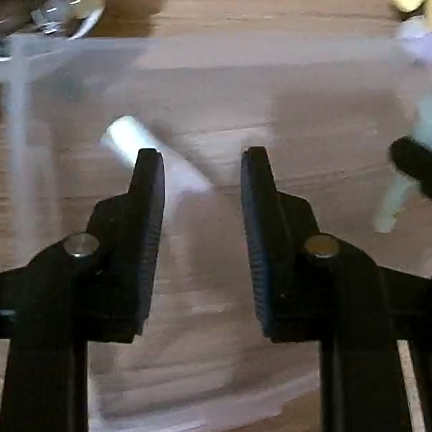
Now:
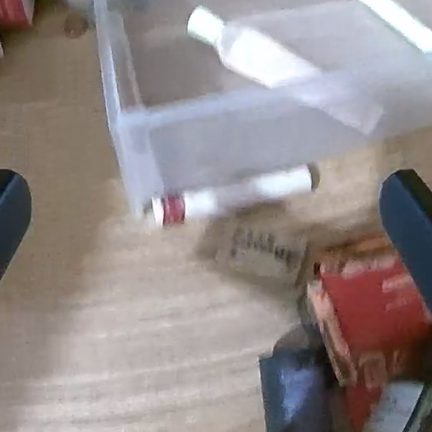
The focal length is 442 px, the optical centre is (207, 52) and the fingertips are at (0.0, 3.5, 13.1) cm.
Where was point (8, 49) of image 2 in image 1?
out of view
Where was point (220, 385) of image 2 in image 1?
out of view
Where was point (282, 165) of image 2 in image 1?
[235, 382]
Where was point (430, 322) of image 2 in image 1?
out of view
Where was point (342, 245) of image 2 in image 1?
out of view
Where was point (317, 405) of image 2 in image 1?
out of view
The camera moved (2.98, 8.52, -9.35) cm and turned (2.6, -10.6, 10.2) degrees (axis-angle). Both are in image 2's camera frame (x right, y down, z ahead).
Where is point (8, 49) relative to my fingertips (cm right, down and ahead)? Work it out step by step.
Match in image 1: out of view, so can't triangulate
Estimated depth ≈ 32.3 cm
Right of the camera ≈ -15.7 cm
Down from the camera ≈ -0.2 cm
From the fingertips = (right, down, depth) − fingertips = (-15.7, -0.2, 32.3) − (0.0, 3.5, 13.1) = (-15.7, -3.7, 19.2) cm
Would closing now pinch that exact spot? no
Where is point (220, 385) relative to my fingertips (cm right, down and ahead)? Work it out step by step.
Match in image 1: out of view, so can't triangulate
Estimated depth ≈ 15.0 cm
Right of the camera ≈ 0.6 cm
Down from the camera ≈ 14.3 cm
From the fingertips = (right, down, depth) − fingertips = (0.6, 14.3, 15.0) − (0.0, 3.5, 13.1) = (0.6, 10.8, 1.9) cm
Would closing now pinch that exact spot? no
